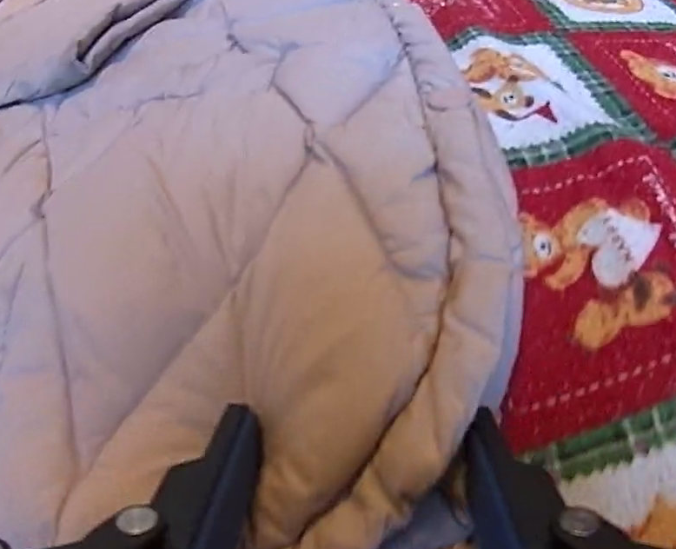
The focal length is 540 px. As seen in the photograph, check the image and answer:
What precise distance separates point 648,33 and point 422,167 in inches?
7.21

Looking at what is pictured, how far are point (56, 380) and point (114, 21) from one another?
0.23 metres

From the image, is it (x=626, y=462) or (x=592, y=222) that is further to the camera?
(x=592, y=222)

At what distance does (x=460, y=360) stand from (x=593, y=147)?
4.46 inches

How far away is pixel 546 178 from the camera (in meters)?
0.17

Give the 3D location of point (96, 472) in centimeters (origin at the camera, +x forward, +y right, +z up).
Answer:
(11.2, -5.8, -4.7)

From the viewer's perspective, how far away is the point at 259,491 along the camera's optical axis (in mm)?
105

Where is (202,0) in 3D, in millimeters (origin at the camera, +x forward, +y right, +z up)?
(279, -81, 162)

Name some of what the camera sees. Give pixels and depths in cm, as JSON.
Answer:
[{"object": "large grey-lilac quilted coat", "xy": [107, 214], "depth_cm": 16.0}]

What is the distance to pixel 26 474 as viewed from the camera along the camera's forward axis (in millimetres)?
113

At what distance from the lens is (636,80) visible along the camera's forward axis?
0.640 ft

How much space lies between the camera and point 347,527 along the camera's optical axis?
10.0 centimetres

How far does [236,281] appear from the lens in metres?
0.14

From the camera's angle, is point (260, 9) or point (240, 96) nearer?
point (240, 96)

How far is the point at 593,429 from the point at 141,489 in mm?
106

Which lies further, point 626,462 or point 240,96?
point 240,96

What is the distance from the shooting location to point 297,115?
6.82 inches

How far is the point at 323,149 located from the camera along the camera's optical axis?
0.16 meters
